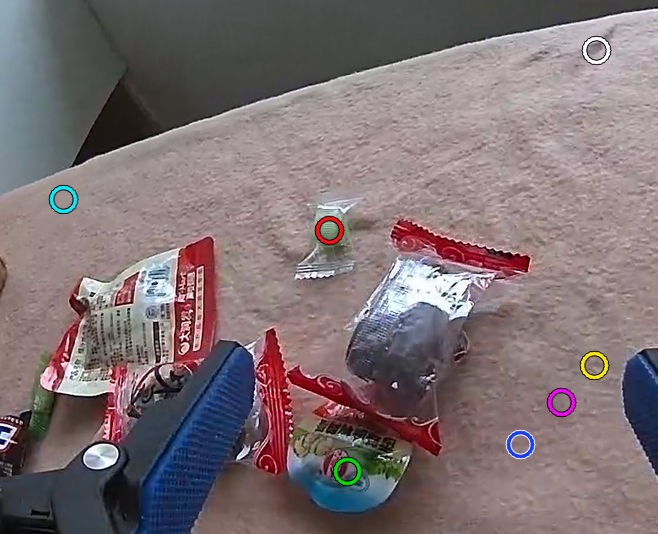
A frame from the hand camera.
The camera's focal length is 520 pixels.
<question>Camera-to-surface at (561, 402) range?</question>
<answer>The surface at (561, 402) lies at roughly 15.2 cm from the camera.</answer>
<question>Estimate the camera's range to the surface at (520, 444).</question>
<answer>The surface at (520, 444) appears at a camera distance of 15.0 cm.</answer>
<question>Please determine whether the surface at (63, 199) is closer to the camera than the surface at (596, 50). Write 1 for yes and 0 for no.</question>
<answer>0</answer>
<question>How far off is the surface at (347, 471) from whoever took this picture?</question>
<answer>From where the picture was taken, the surface at (347, 471) is about 15.3 cm away.</answer>
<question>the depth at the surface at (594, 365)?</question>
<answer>The surface at (594, 365) is at a depth of 15.3 cm.</answer>
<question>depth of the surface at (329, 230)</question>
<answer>The picture puts the surface at (329, 230) at a depth of 21.9 cm.</answer>
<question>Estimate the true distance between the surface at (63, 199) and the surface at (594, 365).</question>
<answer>The actual distance between the surface at (63, 199) and the surface at (594, 365) is close to 36.3 cm.</answer>
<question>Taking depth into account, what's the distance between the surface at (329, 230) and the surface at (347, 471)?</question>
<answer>The segment joining the surface at (329, 230) and the surface at (347, 471) has a length of 10.2 cm.</answer>
